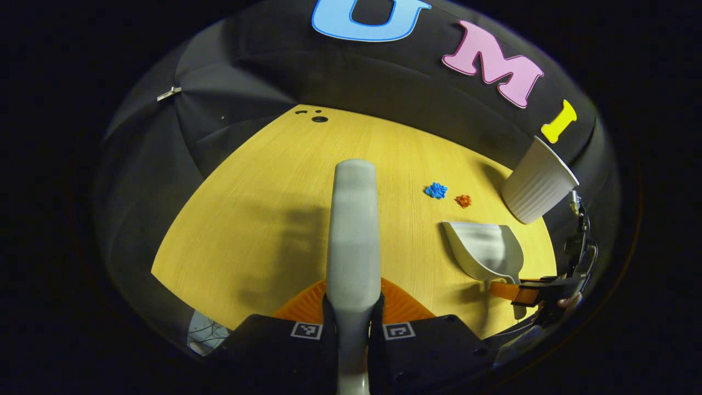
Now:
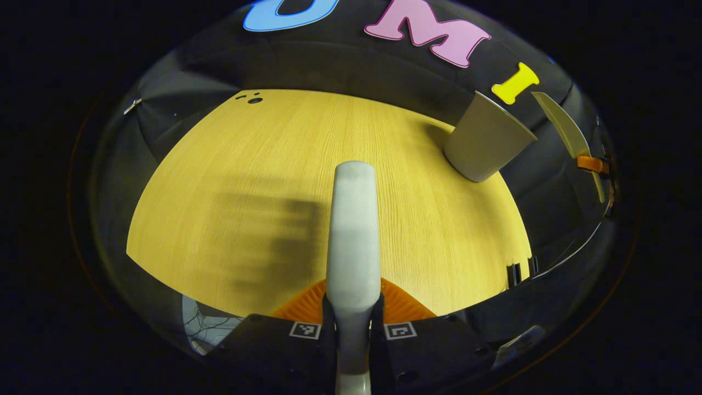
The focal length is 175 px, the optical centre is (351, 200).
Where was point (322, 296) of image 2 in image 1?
on the gripper
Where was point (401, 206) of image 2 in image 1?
hidden
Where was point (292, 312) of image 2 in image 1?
on the gripper
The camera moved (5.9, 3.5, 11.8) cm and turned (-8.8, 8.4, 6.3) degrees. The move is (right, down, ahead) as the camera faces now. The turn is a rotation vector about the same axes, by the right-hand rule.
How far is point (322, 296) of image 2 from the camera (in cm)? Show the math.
Match in image 1: it moves with the camera, so can't triangulate
Depth ≈ 10.7 cm
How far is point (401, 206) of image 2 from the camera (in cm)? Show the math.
Match in image 1: hidden, so can't triangulate
Depth ≈ 32.8 cm
